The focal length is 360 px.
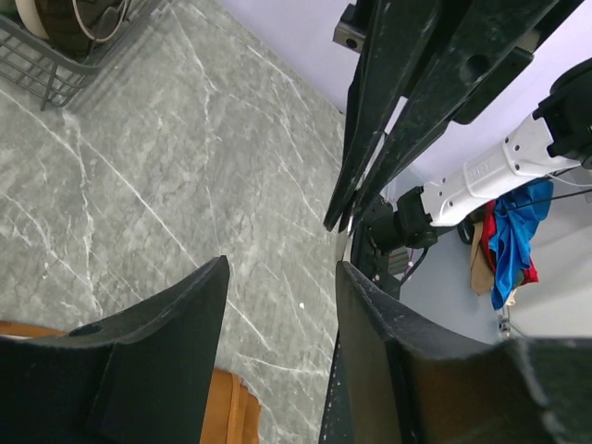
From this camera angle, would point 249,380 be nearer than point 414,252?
Yes

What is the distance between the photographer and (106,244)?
37.2 cm

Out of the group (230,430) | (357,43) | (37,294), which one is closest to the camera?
(357,43)

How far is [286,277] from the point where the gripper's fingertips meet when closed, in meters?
0.363

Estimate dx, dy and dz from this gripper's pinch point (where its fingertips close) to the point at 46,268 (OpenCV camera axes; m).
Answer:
(-0.224, 0.023, 0.183)

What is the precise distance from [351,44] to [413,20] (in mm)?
65

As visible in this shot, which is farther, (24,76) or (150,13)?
(150,13)

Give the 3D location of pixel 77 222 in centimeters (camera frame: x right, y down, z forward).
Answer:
(-21.9, -0.2, 36.1)

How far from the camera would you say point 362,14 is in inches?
6.27

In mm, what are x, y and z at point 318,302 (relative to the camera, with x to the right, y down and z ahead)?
(35, 115, 529)

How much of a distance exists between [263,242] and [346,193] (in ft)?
1.199

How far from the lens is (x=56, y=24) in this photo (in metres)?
0.341

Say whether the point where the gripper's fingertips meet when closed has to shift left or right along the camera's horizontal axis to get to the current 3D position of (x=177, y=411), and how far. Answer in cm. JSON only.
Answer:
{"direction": "left", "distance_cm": 2.3}

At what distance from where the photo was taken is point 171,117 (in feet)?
1.564

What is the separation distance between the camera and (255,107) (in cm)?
58.7

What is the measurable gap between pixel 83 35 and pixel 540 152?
49.6cm

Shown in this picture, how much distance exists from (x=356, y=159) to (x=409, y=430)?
0.318 ft

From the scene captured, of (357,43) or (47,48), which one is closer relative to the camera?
(357,43)

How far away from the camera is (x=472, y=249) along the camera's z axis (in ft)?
2.901

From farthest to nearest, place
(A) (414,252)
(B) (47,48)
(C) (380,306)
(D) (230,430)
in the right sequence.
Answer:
1. (A) (414,252)
2. (D) (230,430)
3. (B) (47,48)
4. (C) (380,306)

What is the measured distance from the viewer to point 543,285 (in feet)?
3.578

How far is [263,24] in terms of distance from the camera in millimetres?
667

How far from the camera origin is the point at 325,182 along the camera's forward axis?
63.4 centimetres

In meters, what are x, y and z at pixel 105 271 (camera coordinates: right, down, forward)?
(-0.190, 0.048, 0.363)

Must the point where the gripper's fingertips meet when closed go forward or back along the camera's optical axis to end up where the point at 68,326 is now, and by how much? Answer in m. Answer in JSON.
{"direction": "forward", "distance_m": 0.178}

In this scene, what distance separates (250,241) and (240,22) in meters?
0.413
